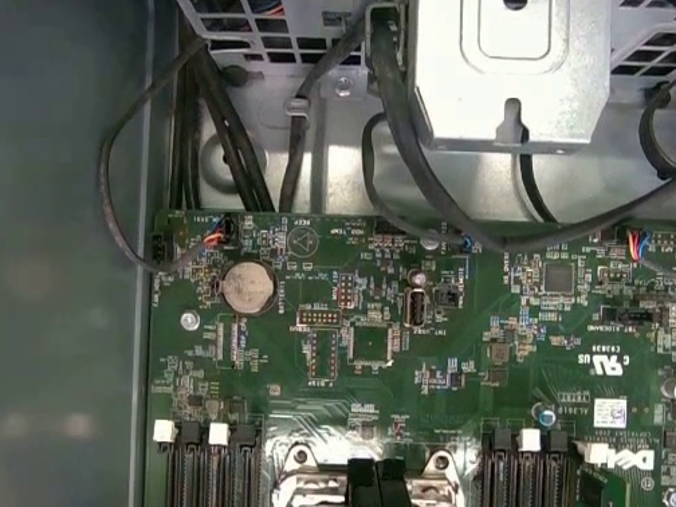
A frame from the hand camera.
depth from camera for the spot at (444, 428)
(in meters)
0.207 m.
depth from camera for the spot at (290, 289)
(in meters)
0.212 m.
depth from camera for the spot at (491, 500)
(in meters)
0.203 m.
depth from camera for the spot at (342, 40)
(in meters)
0.196 m.
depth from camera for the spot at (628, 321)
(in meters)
0.202 m.
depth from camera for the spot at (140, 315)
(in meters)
0.208 m.
